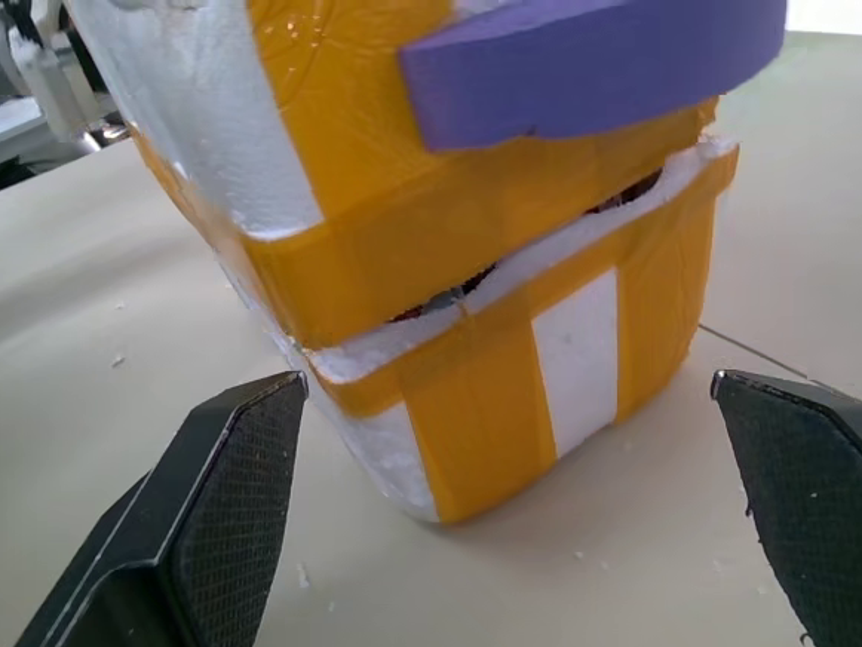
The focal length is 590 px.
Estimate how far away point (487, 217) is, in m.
0.140
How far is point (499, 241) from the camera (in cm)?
14.8
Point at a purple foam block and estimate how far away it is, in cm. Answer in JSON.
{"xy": [511, 51], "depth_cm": 9.9}
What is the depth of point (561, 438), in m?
0.224
